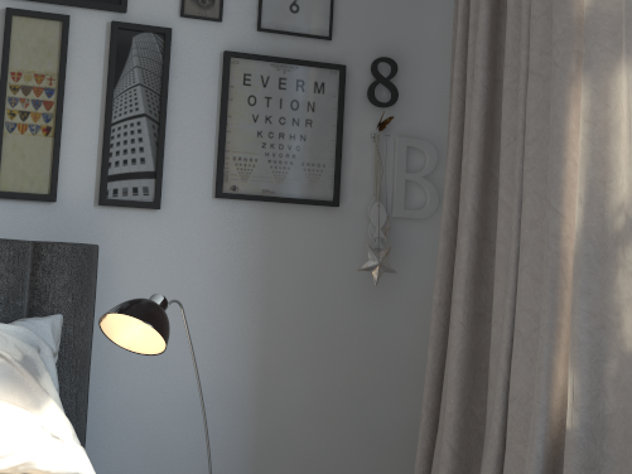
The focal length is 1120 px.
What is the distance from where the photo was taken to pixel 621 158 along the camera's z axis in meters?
2.38

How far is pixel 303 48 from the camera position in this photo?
3.21m

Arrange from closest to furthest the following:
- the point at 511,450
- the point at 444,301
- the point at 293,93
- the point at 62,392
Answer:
the point at 511,450 → the point at 62,392 → the point at 444,301 → the point at 293,93

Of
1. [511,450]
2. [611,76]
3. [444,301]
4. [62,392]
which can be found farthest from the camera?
[444,301]

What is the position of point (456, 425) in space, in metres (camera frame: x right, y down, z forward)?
(0.35, 0.47, 2.79)

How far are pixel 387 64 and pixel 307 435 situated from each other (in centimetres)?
110

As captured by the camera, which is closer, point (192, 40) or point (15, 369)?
point (15, 369)

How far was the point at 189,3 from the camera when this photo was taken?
310 centimetres

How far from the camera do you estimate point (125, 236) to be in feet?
9.95

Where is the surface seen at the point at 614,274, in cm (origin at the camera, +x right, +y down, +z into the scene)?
(63, 8, 237)

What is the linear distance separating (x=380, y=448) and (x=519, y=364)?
78 centimetres

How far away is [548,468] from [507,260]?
20.7 inches

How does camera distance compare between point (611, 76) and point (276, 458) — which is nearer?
point (611, 76)

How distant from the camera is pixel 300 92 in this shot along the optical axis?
126 inches

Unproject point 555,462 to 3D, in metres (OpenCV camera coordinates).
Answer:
(0.53, 0.50, 2.49)

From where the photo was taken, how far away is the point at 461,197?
2963mm

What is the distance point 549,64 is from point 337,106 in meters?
0.79

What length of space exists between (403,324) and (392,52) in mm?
808

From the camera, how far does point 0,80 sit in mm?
2917

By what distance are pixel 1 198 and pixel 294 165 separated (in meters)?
0.81

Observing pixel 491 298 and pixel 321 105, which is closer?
pixel 491 298

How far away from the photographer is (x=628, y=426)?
2.33 metres

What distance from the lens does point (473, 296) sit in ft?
9.26
